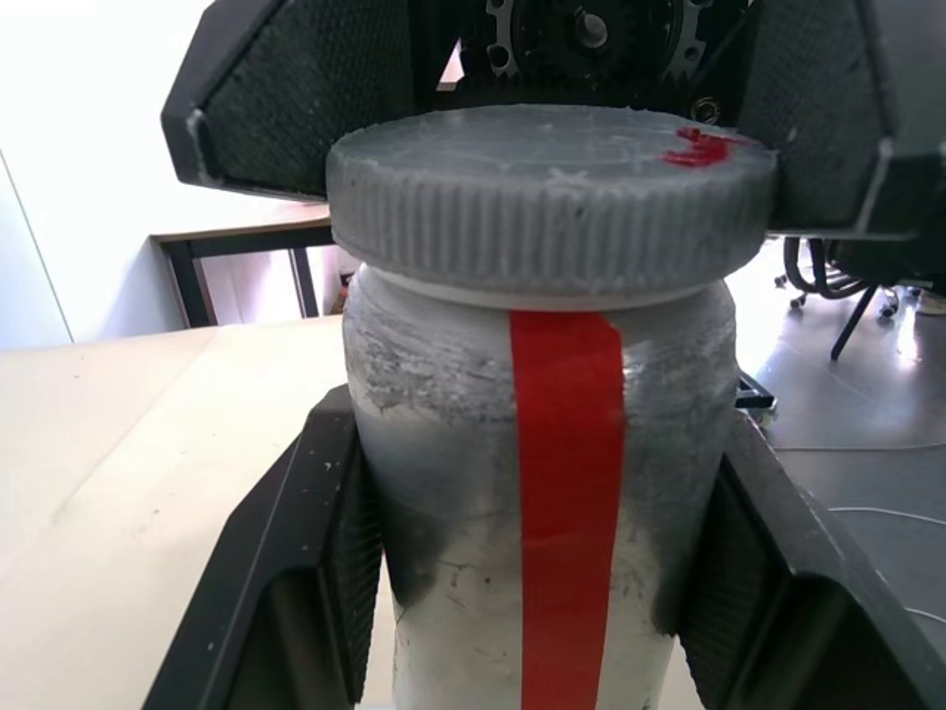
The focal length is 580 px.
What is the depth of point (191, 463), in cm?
38.6
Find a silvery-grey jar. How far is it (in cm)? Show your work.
Pixel: (442, 518)
Opposite edges: (354, 407), (733, 407)
Span in pixels = 733 - 354 = 379 px
True span ~ 4.3 cm
Depth = focal length * true span / span in pixels = 580 * 4.3 / 379 = 6.6 cm
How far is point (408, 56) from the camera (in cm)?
8.2
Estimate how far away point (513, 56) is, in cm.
10.4
